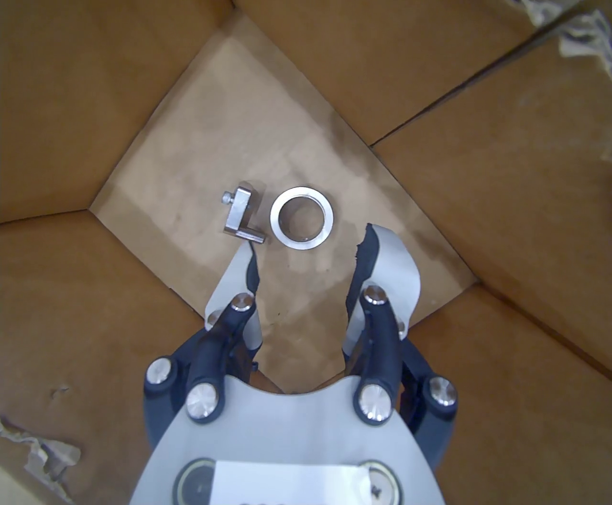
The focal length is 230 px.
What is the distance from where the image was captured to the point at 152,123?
182mm

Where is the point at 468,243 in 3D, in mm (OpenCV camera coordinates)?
(112, 0, 145)

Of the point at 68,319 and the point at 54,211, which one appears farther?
the point at 54,211

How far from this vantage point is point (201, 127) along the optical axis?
0.179m

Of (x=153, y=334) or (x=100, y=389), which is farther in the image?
(x=153, y=334)

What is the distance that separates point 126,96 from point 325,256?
0.186 m

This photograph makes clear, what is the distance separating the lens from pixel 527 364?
0.378 ft

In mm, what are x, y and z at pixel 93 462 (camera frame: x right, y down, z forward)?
(-108, 116, 105)

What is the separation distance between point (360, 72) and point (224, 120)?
12.0 cm

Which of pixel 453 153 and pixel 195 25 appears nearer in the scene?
pixel 453 153

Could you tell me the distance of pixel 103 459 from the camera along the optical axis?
0.357 ft

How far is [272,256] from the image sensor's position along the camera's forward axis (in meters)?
0.199

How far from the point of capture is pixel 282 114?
171mm

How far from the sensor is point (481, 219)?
0.343ft

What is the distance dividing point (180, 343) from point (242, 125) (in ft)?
0.619

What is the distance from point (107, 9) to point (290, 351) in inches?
10.55

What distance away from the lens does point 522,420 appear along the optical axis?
97 millimetres

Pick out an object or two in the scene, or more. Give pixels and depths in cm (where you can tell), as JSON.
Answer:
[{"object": "metal ring", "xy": [302, 218]}, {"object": "L-shaped metal bracket", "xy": [241, 214], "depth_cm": 17.2}]
